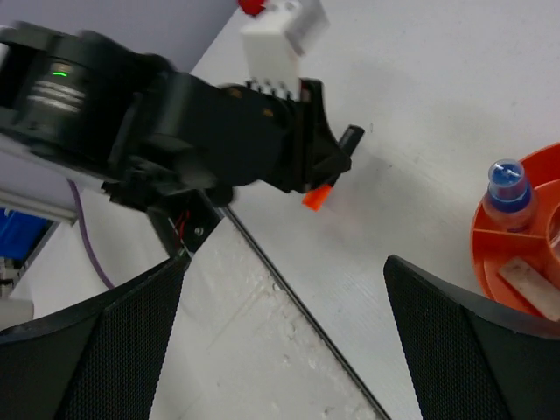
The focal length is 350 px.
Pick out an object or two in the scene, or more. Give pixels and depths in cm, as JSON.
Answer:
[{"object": "organiser", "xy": [526, 263], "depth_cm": 25.6}, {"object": "blue marker", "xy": [507, 185], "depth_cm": 19.2}]

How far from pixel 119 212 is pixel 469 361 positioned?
0.714 m

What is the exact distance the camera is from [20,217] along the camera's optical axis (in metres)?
0.903

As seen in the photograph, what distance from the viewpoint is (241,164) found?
0.610ft

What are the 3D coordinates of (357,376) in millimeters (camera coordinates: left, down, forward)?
(-72, 164, 348)

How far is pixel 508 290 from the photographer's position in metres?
0.261

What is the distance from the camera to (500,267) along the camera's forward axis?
0.267 metres

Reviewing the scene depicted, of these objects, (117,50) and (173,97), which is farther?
(117,50)

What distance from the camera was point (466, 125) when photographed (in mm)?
360

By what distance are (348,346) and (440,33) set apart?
0.377m

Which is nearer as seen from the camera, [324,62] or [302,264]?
[302,264]

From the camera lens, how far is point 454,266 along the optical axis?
0.329 m

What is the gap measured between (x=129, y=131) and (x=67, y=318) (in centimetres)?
15.2

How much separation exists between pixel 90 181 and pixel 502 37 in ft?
1.639

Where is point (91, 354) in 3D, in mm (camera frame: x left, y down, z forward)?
(46, 33, 80)

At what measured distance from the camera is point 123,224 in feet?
2.182

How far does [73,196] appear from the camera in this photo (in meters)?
0.754

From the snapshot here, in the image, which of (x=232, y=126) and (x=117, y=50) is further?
(x=117, y=50)
